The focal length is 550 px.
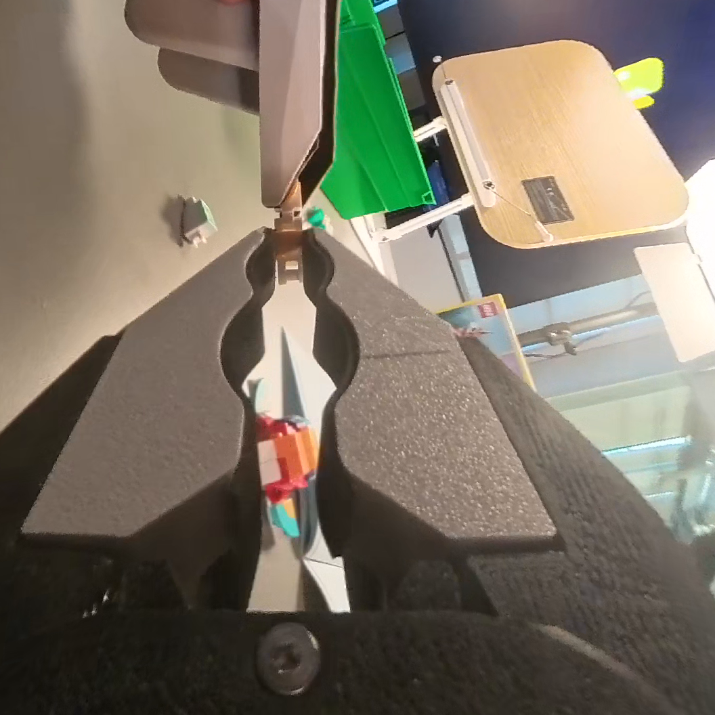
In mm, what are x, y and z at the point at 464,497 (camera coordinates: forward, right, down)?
(74, 13, 17)

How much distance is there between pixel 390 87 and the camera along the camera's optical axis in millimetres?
397

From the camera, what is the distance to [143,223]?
201 millimetres

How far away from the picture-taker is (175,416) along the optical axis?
80mm

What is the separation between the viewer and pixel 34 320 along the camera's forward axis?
0.455 feet

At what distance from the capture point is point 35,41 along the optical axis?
15.9cm

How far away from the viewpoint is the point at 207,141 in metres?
0.28

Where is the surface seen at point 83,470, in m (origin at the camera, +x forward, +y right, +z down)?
(0.071, -0.037, 0.014)

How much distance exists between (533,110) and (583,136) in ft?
0.24

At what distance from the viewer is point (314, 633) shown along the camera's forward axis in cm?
5.6

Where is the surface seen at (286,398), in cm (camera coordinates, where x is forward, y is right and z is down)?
(30.6, -4.2, 2.0)

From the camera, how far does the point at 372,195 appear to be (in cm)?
56.0

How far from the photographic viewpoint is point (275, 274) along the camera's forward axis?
0.443 feet
